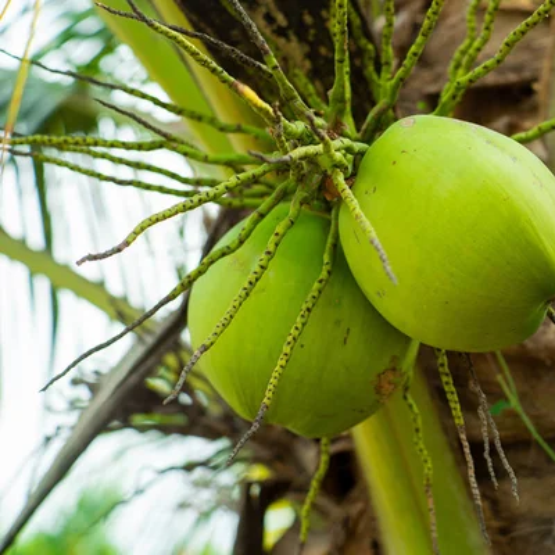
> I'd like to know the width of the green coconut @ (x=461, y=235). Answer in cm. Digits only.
19.1
